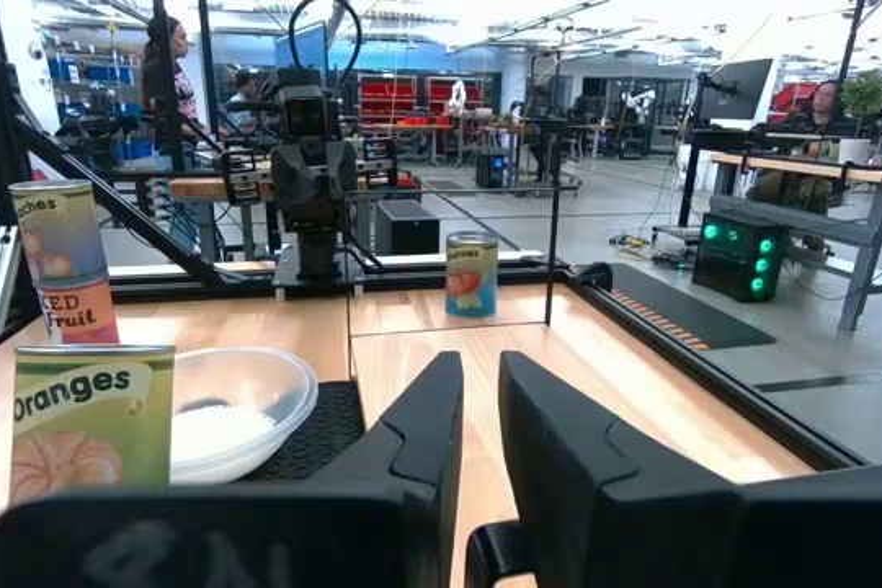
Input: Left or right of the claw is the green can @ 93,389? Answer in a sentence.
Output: Relative to the gripper, the green can @ 93,389 is on the left.
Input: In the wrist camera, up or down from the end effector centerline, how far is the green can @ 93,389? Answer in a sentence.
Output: For the arm to point straight at the green can @ 93,389, its up/down shift in the gripper's own frame is 0.065 m down.
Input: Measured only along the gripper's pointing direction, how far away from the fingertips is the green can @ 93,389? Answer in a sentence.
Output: The remaining forward travel before the fingers are even with the green can @ 93,389 is 0.105 m.
